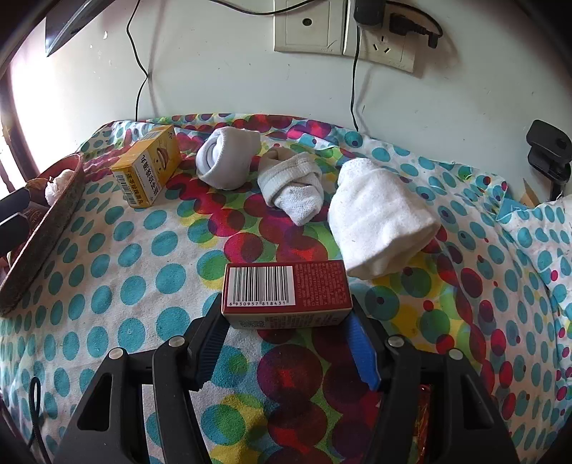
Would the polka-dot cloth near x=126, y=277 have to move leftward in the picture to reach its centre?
no

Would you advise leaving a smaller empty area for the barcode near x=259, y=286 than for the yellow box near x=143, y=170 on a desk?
yes

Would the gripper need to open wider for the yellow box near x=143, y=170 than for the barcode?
yes

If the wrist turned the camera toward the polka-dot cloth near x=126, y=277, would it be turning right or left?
left

